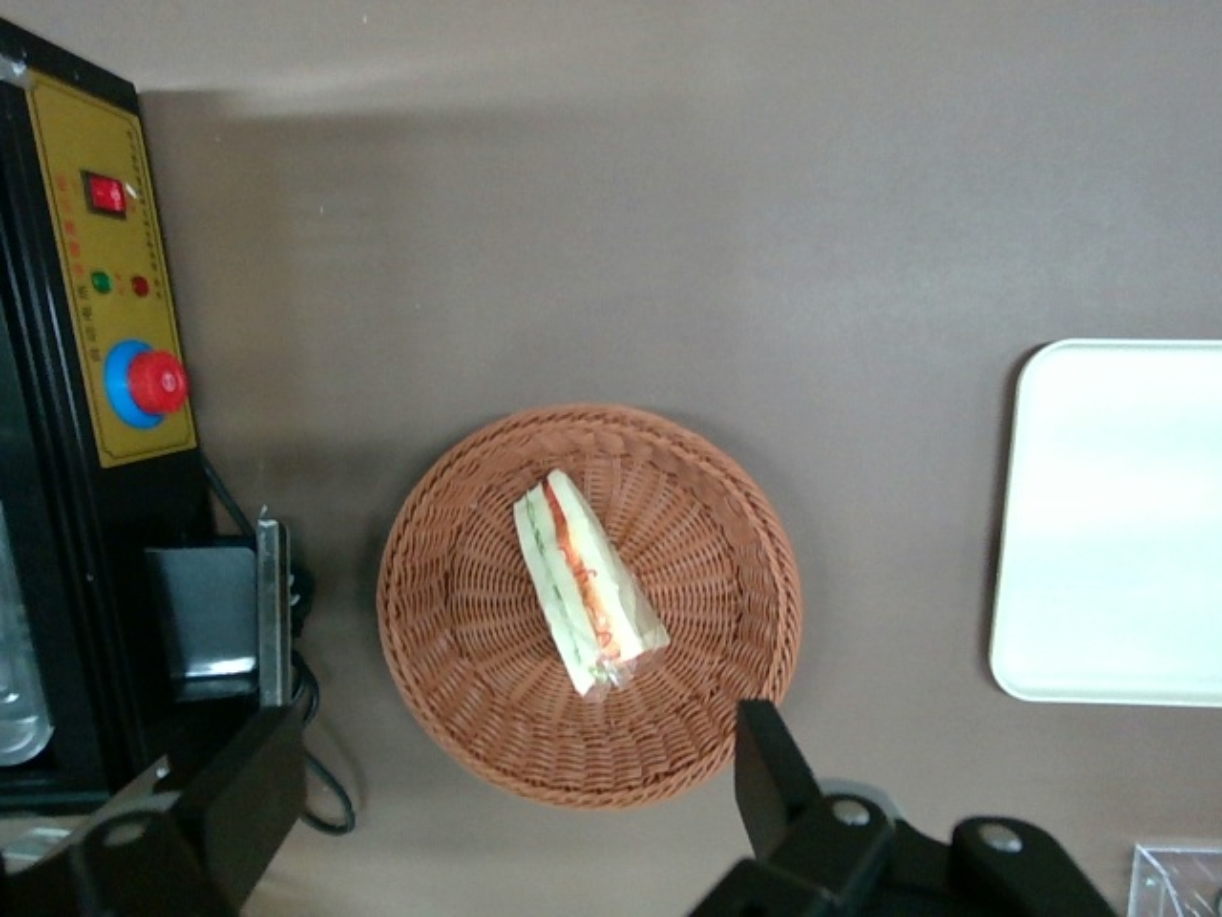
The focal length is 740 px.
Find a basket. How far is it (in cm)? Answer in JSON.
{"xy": [716, 499], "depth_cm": 51.3}
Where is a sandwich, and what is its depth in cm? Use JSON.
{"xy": [581, 583], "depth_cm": 46.5}
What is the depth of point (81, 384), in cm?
43.7
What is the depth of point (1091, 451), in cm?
51.8
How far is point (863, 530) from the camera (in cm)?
54.2
